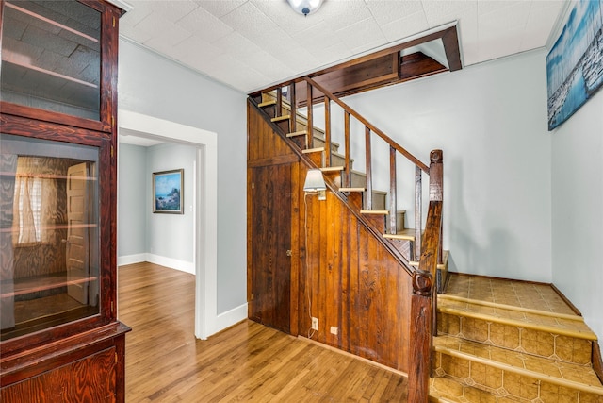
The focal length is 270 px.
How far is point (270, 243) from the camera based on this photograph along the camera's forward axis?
10.6ft

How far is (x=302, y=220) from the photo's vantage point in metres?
2.97

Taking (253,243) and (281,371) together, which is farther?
(253,243)

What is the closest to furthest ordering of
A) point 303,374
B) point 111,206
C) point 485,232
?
point 111,206, point 303,374, point 485,232

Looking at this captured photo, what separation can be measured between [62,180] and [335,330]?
2.56m

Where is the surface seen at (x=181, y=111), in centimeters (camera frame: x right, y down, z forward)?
(-122, -91, 271)

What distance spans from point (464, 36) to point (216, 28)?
6.96 ft

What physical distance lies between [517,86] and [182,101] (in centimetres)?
341

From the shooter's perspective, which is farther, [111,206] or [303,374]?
[303,374]

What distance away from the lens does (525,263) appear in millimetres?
2717

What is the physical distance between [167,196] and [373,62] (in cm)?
508

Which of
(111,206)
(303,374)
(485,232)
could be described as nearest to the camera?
(111,206)

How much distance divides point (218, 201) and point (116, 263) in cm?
143

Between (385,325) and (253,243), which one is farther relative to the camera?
(253,243)

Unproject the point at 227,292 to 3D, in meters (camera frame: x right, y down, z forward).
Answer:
(-0.88, 1.08, 3.20)

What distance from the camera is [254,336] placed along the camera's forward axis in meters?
3.01

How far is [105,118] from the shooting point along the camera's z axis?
1.68 metres

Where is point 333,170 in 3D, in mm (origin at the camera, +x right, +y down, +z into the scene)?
(319, -314, 2699)

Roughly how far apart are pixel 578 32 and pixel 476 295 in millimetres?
2101

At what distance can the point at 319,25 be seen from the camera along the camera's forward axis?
2.11m

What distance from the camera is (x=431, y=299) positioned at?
4.96 feet

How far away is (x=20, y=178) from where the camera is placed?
4.71 ft

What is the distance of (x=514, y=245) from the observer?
2758mm
